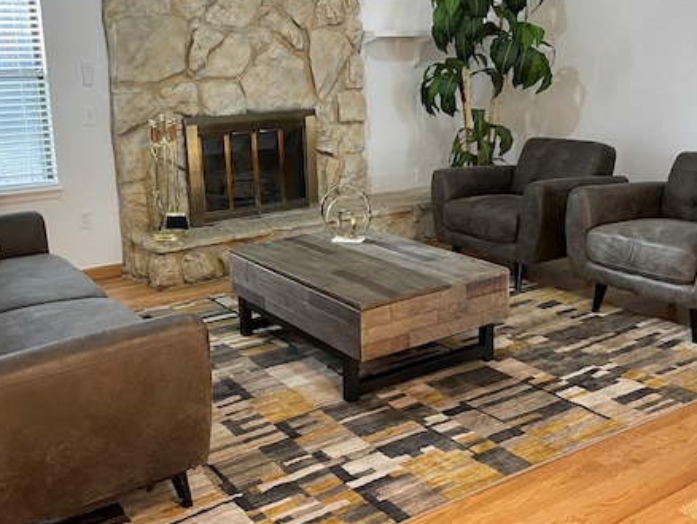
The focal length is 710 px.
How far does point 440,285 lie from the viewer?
2.74 m

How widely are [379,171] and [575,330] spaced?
7.93 ft

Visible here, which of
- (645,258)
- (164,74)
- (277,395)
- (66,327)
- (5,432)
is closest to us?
(5,432)

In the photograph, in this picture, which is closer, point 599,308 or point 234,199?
point 599,308

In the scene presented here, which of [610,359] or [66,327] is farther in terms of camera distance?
[610,359]

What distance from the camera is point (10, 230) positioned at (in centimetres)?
323

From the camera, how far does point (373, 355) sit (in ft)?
8.58

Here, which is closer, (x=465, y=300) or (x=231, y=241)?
(x=465, y=300)

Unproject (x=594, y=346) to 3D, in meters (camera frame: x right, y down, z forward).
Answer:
(1.09, 0.37, 3.28)

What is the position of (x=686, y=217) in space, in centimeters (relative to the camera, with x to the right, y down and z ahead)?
(174, -24, 380)

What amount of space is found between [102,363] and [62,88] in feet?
9.28

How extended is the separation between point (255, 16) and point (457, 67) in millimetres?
1400

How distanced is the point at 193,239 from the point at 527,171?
2.14m

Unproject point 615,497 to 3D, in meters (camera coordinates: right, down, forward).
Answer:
(0.77, 0.68, 2.16)

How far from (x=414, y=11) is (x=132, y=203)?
264 centimetres

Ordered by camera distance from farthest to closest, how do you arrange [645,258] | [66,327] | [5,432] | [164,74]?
[164,74]
[645,258]
[66,327]
[5,432]

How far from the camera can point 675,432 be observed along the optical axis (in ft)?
8.31

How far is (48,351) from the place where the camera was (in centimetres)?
173

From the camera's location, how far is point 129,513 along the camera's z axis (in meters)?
2.07

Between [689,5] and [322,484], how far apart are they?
12.1 ft

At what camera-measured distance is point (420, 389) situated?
2.86 meters

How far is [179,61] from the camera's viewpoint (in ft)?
14.3

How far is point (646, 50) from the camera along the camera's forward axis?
15.0 feet
